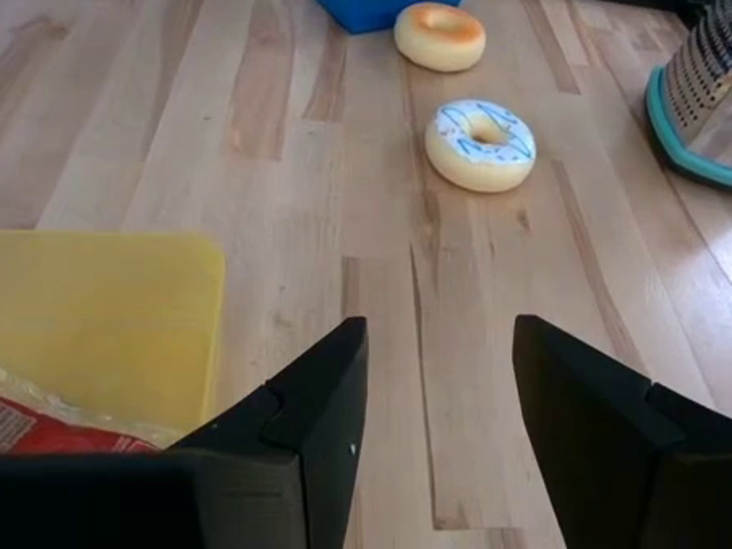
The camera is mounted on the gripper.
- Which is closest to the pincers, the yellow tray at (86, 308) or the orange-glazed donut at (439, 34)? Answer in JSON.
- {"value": "yellow tray"}
